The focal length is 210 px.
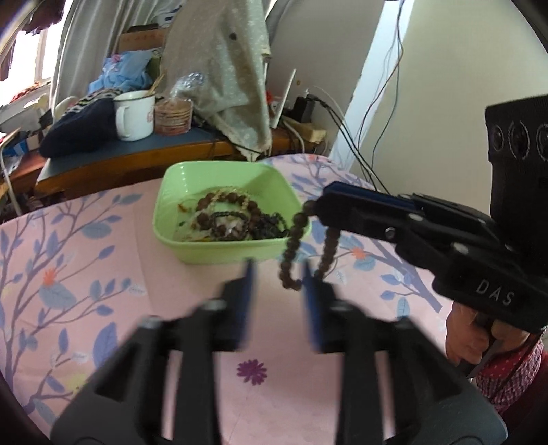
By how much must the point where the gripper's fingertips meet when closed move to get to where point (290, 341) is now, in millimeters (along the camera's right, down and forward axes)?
(13, 86, 48)

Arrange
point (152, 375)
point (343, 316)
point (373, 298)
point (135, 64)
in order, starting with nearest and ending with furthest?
point (152, 375) < point (343, 316) < point (373, 298) < point (135, 64)

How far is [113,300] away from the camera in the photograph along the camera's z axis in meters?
0.153

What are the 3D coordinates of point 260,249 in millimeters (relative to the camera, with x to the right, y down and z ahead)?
(-18, 34, 218)

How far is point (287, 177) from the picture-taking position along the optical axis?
0.422m

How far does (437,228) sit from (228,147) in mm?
397

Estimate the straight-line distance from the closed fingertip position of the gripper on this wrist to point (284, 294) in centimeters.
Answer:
10.2

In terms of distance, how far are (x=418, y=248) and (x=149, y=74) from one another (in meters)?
0.973

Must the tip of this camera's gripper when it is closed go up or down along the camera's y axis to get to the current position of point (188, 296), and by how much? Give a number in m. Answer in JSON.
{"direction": "down", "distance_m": 0.046}

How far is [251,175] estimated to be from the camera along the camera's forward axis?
13.13 inches

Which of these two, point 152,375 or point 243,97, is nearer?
point 152,375

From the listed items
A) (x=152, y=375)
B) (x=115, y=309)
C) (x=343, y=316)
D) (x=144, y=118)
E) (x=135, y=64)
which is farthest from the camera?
(x=135, y=64)

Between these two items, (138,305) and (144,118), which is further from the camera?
(144,118)

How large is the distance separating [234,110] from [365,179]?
424 millimetres

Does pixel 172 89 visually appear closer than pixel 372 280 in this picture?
No

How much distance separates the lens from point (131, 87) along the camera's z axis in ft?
1.842

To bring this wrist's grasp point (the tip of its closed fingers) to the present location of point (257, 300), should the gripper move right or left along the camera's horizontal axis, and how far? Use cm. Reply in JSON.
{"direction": "left", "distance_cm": 2.1}

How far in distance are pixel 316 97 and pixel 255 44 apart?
0.781 ft

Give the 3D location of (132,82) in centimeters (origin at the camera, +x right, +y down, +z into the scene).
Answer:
(-57.3, -52.8, 55.6)

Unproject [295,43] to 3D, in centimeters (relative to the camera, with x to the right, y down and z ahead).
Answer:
(5.6, -55.3, 50.4)

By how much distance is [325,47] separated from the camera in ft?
1.414

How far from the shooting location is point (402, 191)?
0.519 metres

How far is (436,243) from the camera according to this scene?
67 millimetres

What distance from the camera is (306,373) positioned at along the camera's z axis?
0.507ft

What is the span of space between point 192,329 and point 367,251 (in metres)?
0.294

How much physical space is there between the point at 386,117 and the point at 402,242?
580 mm

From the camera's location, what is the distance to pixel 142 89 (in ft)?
1.945
